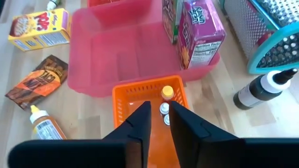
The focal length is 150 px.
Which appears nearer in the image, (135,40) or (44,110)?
(44,110)

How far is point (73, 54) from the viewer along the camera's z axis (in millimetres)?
277

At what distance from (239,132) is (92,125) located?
26.0 centimetres

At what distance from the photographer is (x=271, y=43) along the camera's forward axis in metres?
0.21

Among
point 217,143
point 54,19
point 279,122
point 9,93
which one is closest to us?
point 217,143

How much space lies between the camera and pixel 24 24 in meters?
0.34

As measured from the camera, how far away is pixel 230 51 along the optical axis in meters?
0.32

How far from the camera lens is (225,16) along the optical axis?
0.36m

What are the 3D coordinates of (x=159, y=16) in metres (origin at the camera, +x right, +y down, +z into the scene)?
(0.026, -0.158, 0.359)

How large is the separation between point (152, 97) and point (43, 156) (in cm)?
25.4

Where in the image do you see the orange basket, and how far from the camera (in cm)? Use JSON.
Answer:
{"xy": [126, 105], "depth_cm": 28.4}

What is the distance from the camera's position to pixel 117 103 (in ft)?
0.81

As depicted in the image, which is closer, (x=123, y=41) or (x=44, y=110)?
(x=44, y=110)

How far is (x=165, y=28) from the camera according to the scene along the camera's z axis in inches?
13.65

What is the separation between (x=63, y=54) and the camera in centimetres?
35.5

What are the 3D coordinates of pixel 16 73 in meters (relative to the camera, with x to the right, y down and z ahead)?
(-0.303, -0.022, 0.344)

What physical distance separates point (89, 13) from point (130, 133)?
0.34 metres

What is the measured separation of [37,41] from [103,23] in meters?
0.15
